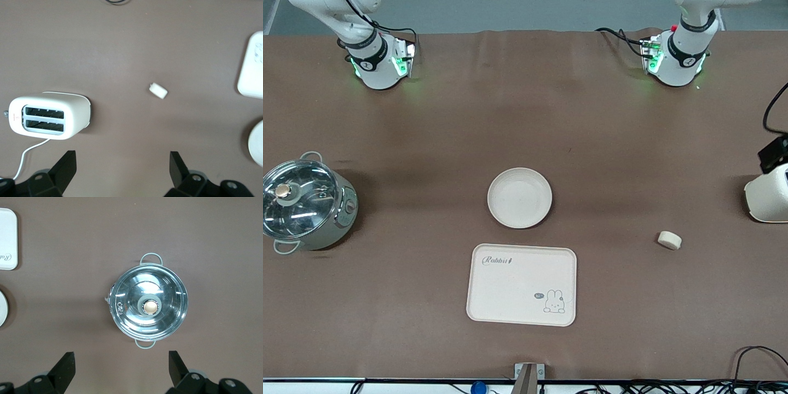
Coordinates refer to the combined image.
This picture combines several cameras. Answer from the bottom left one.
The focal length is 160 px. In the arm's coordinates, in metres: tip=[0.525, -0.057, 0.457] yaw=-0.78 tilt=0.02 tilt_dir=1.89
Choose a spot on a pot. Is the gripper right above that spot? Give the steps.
Pot: pixel (148, 303)
Going straight down, the gripper lands at: (130, 300)
Offset right in the picture ≈ 0.054 m
Offset up in the picture ≈ 0.011 m
Picture right, in the arm's axes = (cos(yaw), sin(yaw)) = (cos(-0.78), sin(-0.78)) = (0.711, -0.703)
Picture up, in the arm's axes = (-sin(yaw), cos(yaw)) = (0.703, 0.711)
Move = offset right * picture right + offset up * picture up = 0.054 * (0.711, -0.703) + 0.011 * (0.703, 0.711) = (0.046, -0.030) m
New position = tip + move = (0.525, -0.057) + (0.046, -0.030) = (0.571, -0.087) m
Distance to move = sqrt(0.046^2 + (-0.030)^2) = 0.055 m
Lined up (within 0.02 m)? 0.055 >= 0.02, so no
